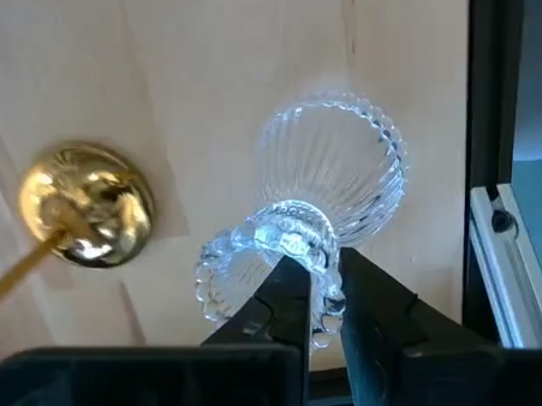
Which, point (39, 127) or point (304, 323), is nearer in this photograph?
point (304, 323)

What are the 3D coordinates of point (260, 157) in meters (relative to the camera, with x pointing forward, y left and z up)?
(0.179, 0.005, 0.021)

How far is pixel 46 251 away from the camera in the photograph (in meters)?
0.16

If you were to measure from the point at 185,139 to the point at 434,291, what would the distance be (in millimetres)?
156

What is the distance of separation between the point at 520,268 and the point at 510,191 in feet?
0.12

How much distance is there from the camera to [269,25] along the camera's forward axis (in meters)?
0.16

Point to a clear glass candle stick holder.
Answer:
[317,191]

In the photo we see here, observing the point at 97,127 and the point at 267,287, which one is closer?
the point at 267,287

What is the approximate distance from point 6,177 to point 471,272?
0.24 meters

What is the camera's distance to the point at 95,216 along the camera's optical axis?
0.614 feet

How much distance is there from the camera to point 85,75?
174mm

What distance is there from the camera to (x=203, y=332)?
0.753 feet

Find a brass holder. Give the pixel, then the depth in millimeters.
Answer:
(85, 220), 187 millimeters

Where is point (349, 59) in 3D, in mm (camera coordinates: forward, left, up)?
(168, -34, 62)

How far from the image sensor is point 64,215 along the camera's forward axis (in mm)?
187

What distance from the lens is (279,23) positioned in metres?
0.16

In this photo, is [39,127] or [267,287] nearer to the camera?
[267,287]

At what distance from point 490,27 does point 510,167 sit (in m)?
0.07

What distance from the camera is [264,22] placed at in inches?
6.41
